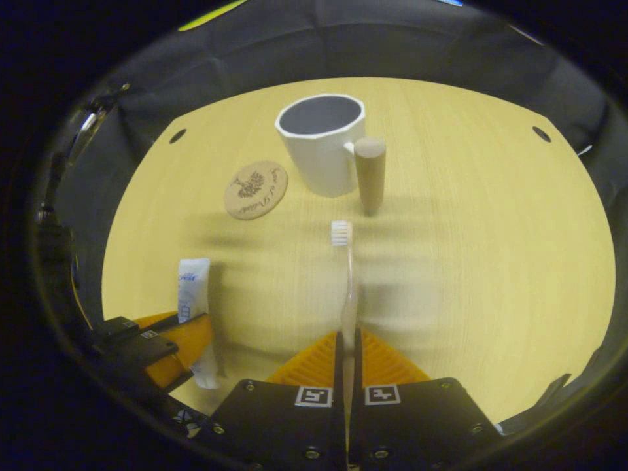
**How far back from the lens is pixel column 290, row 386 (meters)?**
About 0.069 meters

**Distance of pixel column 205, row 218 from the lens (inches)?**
About 10.9 inches

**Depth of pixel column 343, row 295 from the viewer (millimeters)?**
About 197 millimeters

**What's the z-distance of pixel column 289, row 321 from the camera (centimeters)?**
About 20.1 centimeters

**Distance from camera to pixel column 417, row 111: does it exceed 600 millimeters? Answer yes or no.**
No

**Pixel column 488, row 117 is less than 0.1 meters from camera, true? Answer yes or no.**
No

